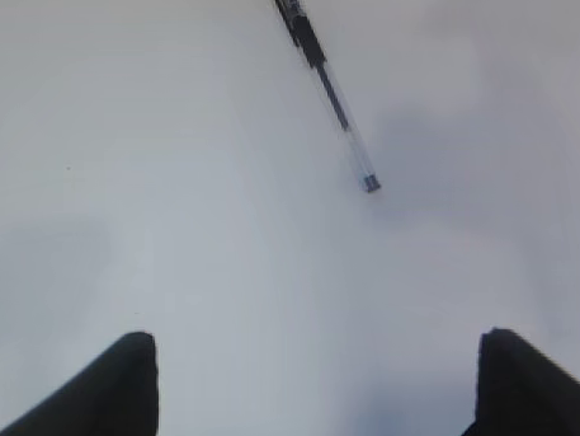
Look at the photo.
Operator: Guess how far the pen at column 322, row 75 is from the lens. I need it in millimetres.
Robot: 371 mm.
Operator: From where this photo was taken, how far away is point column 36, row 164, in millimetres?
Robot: 362 mm.
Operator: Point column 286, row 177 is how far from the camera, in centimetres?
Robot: 36.4 cm.
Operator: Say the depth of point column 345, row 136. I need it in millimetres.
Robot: 368 mm.
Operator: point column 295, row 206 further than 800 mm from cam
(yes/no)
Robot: No.
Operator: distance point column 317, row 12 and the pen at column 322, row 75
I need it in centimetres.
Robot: 4.2 cm.
